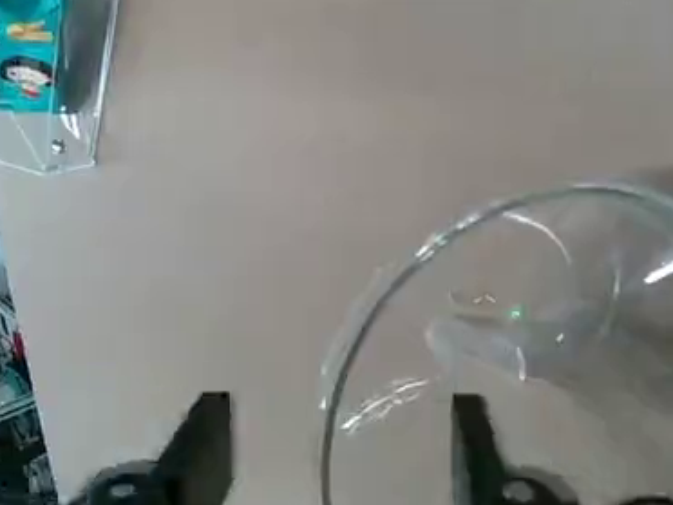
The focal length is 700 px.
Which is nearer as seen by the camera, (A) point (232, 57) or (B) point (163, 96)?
(A) point (232, 57)

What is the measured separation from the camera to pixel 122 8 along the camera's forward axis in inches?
14.70

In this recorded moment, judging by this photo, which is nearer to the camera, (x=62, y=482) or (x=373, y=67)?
(x=373, y=67)

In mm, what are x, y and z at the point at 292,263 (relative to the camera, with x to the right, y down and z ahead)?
(-20, 4, 319)

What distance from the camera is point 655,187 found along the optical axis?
0.591ft

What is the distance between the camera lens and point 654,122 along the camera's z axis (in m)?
0.175

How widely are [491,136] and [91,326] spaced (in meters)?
0.413

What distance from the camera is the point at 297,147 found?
0.956 feet

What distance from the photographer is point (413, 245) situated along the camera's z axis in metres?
0.256

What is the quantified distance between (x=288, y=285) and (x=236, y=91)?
3.58 inches

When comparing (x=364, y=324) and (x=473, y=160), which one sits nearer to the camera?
(x=473, y=160)

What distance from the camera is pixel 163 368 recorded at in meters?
0.463

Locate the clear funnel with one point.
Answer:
[576, 371]

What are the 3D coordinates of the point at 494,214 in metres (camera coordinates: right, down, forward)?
(0.051, -0.012, 0.224)

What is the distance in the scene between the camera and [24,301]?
0.672 meters

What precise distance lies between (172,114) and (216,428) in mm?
255

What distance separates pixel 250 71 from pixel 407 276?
115 mm

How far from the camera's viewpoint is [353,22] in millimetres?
247
